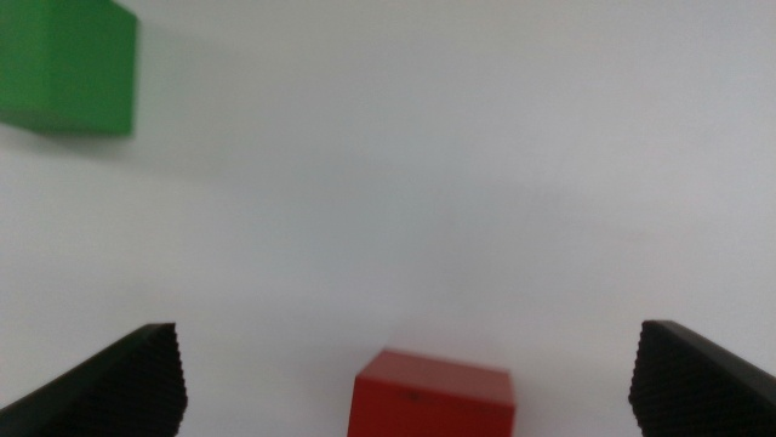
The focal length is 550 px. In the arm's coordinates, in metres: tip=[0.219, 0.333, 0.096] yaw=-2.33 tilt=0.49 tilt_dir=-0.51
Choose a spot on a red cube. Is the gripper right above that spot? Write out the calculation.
Red cube: pixel (424, 396)
Going straight down, the gripper lands at: (434, 335)
Error right in the image ≈ -0.001 m
Error up in the image ≈ -0.015 m
Image right, in the arm's axes = (cos(yaw), sin(yaw)) = (cos(-2.33), sin(-2.33)) = (-0.688, -0.725)
Image up, in the arm's axes = (-sin(yaw), cos(yaw)) = (0.725, -0.688)
Move = error right × image right + error up × image up = -0.001 × (-0.688, -0.725) + (-0.015) × (0.725, -0.688) = (-0.010, 0.011) m
New position = tip + move = (0.219, 0.333) + (-0.010, 0.011) = (0.209, 0.344) m
Distance to move = √((-0.010)² + 0.011²) = 0.015 m
Lined up (within 0.02 m)? 0.015 < 0.02, so yes
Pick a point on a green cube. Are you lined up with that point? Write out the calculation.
Green cube: pixel (68, 38)
Going straight down, the gripper lands at: (434, 335)
Error right in the image ≈ -0.123 m
Error up in the image ≈ 0.104 m
Image right, in the arm's axes = (cos(yaw), sin(yaw)) = (cos(-2.33), sin(-2.33)) = (-0.688, -0.725)
Image up, in the arm's axes = (-sin(yaw), cos(yaw)) = (0.725, -0.688)
Move = error right × image right + error up × image up = -0.123 × (-0.688, -0.725) + 0.104 × (0.725, -0.688) = (0.160, 0.018) m
New position = tip + move = (0.219, 0.333) + (0.160, 0.018) = (0.379, 0.351) m
Distance to move = √(0.160² + 0.018²) = 0.161 m
Lined up (within 0.02 m)? 0.161 ≥ 0.02, so no
